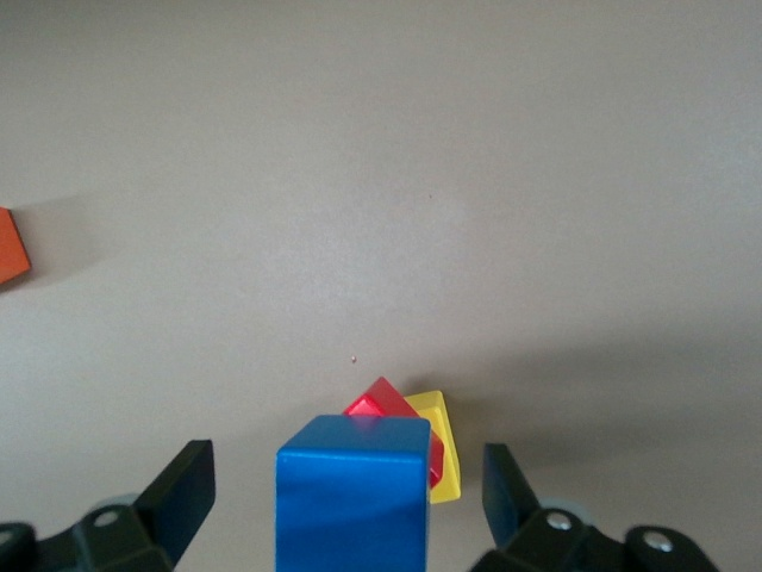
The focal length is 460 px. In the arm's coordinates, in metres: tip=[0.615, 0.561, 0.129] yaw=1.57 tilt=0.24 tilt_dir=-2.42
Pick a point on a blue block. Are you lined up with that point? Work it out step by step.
Blue block: at (350, 473)
Where the gripper would land: (353, 455)
Offset right in the picture ≈ 0.004 m
Offset up in the picture ≈ 0.001 m
Picture right, in the arm's axes = (cos(yaw), sin(yaw)) = (cos(1.57), sin(1.57)) = (0.001, 1.000)
Picture up, in the arm's axes = (-sin(yaw), cos(yaw)) = (-1.000, 0.001)
Move = offset right × picture right + offset up × picture up = 0.004 × (0.001, 1.000) + 0.001 × (-1.000, 0.001) = (-0.001, 0.004) m
Target = tip + move = (0.615, 0.561) + (-0.001, 0.004) = (0.614, 0.565) m
Length of the move = √((-0.001)² + 0.004²) = 0.004 m
Lined up (within 0.02 m)? 0.004 < 0.02, so yes
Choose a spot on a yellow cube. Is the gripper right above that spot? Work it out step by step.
Yellow cube: at (426, 404)
Where the gripper would land: (353, 455)
Offset right in the picture ≈ 0.020 m
Offset up in the picture ≈ 0.000 m
Picture right, in the arm's axes = (cos(yaw), sin(yaw)) = (cos(1.57), sin(1.57)) = (0.001, 1.000)
Picture up, in the arm's axes = (-sin(yaw), cos(yaw)) = (-1.000, 0.001)
Move = offset right × picture right + offset up × picture up = 0.020 × (0.001, 1.000) + 0.000 × (-1.000, 0.001) = (0.000, 0.020) m
Target = tip + move = (0.615, 0.561) + (0.000, 0.020) = (0.615, 0.581) m
Length of the move = √(0.000² + 0.020²) = 0.02000 m
Lined up (within 0.02 m)? 0.02000 ≥ 0.02, so no
